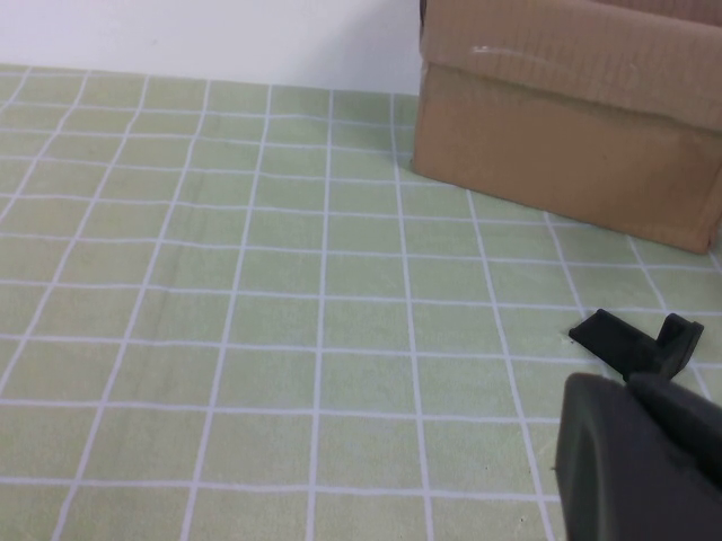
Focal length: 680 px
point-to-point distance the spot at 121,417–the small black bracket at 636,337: 257 millimetres
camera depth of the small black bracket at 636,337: 355 millimetres
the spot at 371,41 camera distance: 532 millimetres
